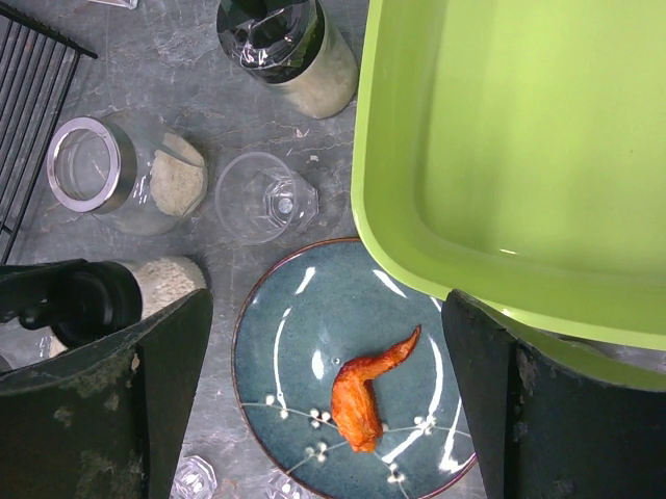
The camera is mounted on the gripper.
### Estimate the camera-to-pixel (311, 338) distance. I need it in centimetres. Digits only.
34.2

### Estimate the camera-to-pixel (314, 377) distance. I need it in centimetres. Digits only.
34.4

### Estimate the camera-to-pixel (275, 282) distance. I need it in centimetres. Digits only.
33.3

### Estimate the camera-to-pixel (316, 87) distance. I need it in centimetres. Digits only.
28.0

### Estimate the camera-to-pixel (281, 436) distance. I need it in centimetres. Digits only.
34.3

